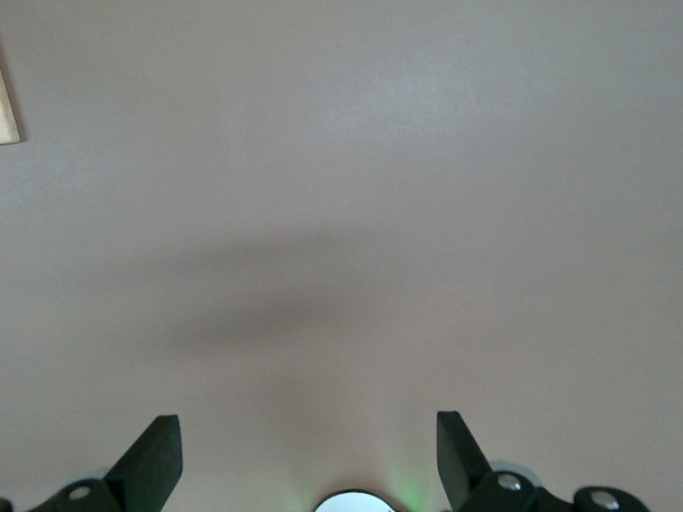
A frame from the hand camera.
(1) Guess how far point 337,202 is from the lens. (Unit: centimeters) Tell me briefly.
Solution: Around 59.6cm.
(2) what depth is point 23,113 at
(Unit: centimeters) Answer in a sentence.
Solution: The camera is 57.8cm from point 23,113.
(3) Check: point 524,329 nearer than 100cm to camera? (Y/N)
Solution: Y
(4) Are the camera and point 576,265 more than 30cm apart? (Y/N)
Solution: Y
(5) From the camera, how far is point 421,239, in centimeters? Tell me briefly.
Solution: 60.5cm from the camera.
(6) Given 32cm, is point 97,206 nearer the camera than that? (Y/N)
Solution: N
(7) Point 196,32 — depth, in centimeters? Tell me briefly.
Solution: Roughly 55.3cm.
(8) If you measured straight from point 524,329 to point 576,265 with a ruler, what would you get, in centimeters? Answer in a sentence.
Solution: The distance is about 11.6cm.
